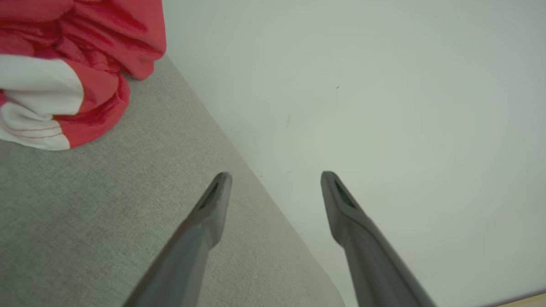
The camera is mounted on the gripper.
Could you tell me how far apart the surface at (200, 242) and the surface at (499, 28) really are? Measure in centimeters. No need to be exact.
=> 82
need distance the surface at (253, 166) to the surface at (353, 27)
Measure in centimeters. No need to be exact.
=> 48
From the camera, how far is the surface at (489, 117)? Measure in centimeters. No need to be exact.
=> 65
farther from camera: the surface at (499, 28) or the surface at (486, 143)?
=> surface at (486, 143)
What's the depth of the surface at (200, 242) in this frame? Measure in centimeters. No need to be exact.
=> 7
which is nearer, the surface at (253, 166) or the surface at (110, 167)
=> surface at (110, 167)
